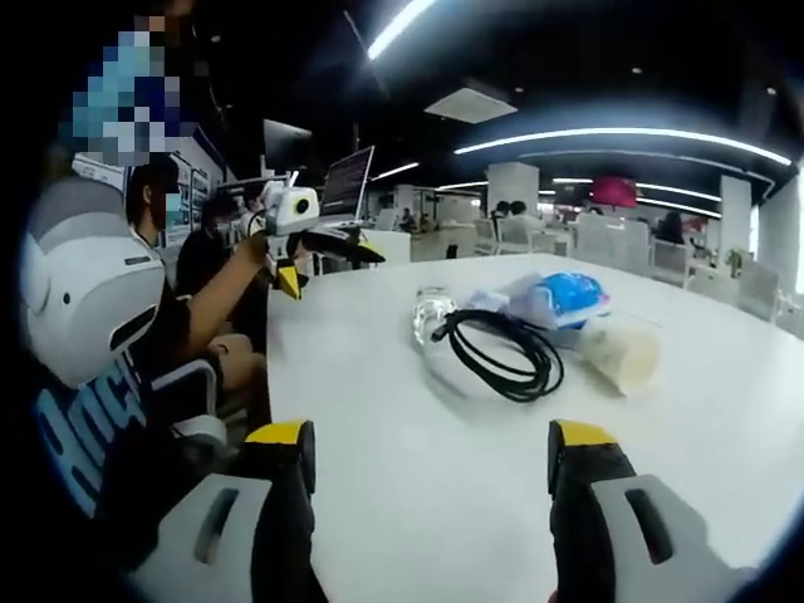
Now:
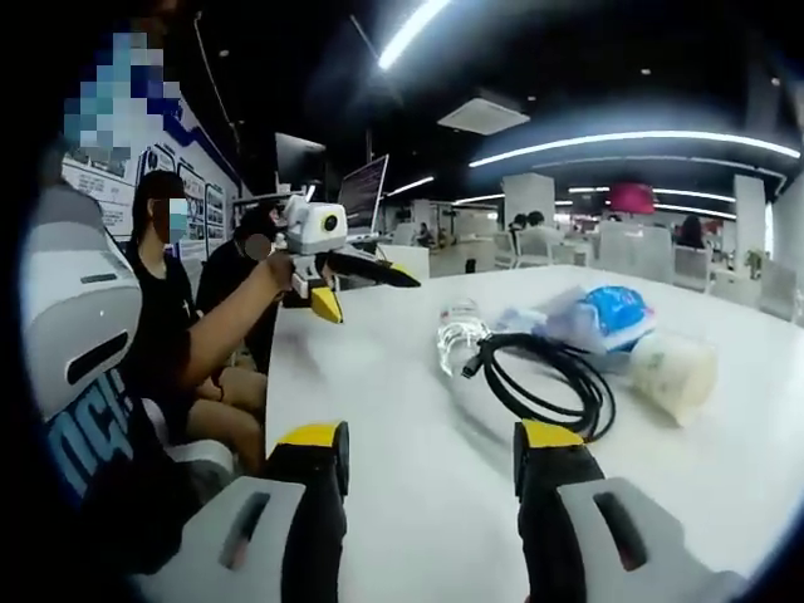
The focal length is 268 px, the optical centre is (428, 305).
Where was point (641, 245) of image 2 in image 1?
[620, 238]
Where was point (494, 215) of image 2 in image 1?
[477, 202]
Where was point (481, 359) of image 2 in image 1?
[447, 329]
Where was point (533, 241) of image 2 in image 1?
[514, 229]
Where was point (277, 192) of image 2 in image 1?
[261, 177]
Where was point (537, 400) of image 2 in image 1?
[494, 362]
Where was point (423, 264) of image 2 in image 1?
[405, 248]
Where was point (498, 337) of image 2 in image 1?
[462, 312]
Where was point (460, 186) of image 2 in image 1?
[444, 173]
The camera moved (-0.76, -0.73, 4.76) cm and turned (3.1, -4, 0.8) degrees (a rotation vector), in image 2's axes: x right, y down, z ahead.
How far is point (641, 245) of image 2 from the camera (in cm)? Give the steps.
Same point in image 1: (620, 238)
Lens distortion: too large to triangulate
Depth ~ 109.3 cm
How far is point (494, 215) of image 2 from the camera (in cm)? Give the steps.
Same point in image 1: (477, 202)
Lens distortion: small
Corrected for the turn = (477, 202) rotated by (-3.1, 4, -0.8) degrees = (494, 216)
Parallax in y = 216 - 215 = 1 px, too small to triangulate
Depth ~ 511.6 cm
